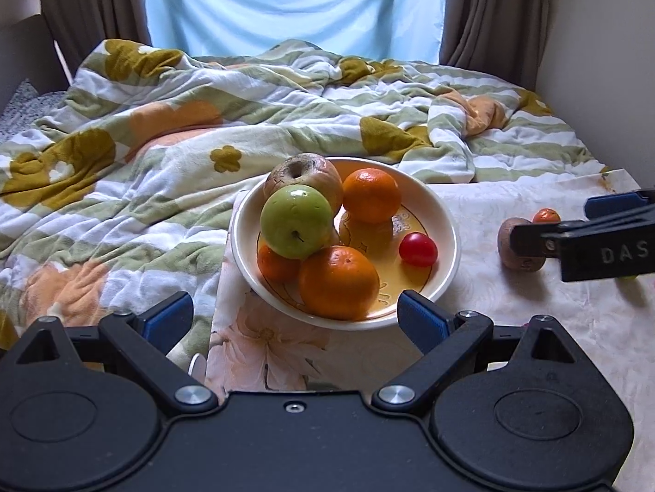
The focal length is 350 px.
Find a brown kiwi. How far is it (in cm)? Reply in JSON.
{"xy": [507, 247], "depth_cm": 27.1}
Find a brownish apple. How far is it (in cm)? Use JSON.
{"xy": [305, 172], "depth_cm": 28.9}
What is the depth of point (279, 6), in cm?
124.6
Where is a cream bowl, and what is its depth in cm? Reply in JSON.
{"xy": [450, 264], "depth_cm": 25.4}
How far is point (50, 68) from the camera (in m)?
1.06
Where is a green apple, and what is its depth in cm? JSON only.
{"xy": [296, 220], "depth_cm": 23.1}
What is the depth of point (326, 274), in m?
0.23
